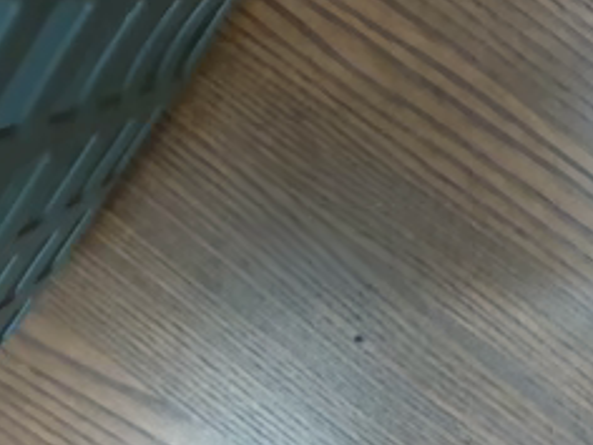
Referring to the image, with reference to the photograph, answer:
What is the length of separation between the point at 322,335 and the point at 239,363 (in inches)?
1.31

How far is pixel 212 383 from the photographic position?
30.2cm

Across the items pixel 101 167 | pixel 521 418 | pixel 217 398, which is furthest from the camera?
pixel 217 398

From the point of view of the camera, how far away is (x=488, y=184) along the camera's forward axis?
26.1 cm

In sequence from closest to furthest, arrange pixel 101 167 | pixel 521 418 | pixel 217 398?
pixel 101 167, pixel 521 418, pixel 217 398

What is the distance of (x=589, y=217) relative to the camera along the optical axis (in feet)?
0.833

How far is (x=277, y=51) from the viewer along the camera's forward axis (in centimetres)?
27.1

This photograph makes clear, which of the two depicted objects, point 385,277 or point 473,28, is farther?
point 385,277

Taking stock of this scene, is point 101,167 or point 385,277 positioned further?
point 385,277

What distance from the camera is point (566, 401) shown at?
0.879 ft

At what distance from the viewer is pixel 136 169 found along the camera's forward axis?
0.292 metres

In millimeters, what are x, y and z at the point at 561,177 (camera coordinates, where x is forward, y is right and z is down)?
(254, 85, -14)

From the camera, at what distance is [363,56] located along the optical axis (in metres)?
0.263

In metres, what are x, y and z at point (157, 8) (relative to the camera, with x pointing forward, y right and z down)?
(0.187, -0.030, -0.047)

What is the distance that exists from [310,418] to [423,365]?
47 millimetres

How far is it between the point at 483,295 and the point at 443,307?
0.047ft

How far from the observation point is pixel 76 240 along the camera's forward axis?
0.290m

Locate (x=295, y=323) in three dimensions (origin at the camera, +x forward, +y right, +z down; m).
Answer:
(0.288, 0.000, 0.036)

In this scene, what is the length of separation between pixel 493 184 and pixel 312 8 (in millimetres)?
81

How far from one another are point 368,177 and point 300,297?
49 mm

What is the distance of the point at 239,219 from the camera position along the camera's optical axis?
0.286m

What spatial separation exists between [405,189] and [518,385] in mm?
78

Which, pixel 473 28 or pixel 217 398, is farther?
pixel 217 398
